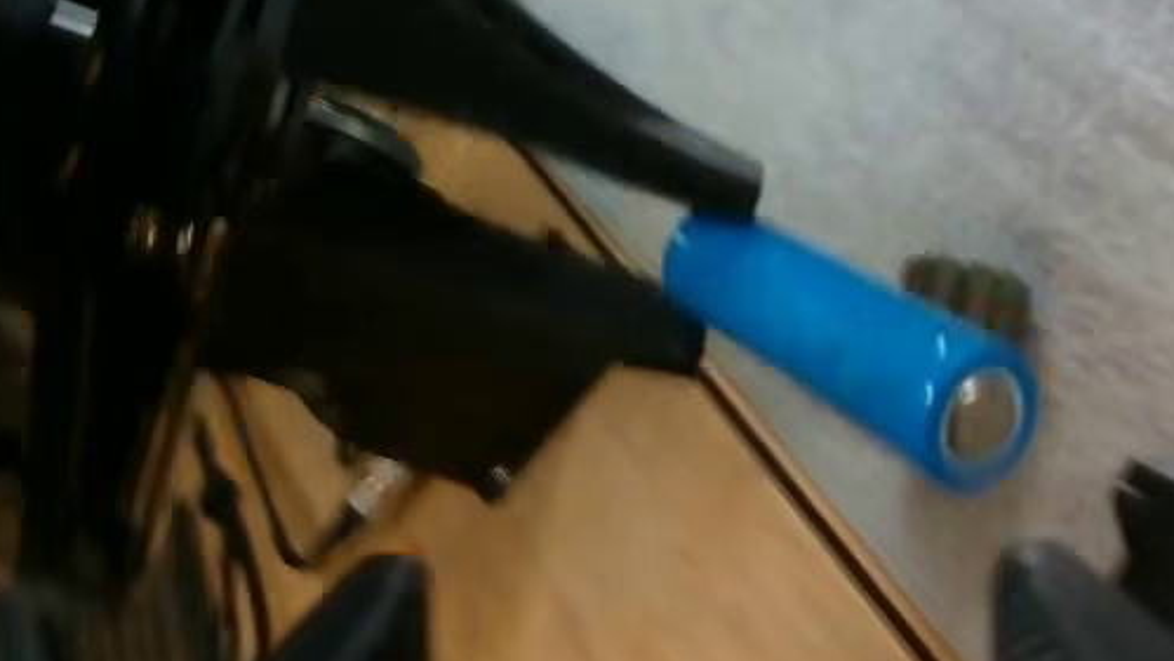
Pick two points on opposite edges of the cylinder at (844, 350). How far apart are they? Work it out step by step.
True size ~ 1.7 cm
Endpoints: (814, 394), (889, 286)
Size in pixels = sqrt((889 - 814)**2 + (394 - 286)**2) = 131 px
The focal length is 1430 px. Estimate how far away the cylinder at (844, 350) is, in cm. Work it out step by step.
Depth = focal length * true size / size in pixels = 1430 * 1.7 / 131 = 18.6 cm
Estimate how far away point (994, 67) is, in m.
0.491
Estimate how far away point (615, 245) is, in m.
0.581
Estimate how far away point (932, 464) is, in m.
0.169
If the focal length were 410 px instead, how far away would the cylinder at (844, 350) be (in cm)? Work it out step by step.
Depth = focal length * true size / size in pixels = 410 * 1.7 / 131 = 5.3 cm
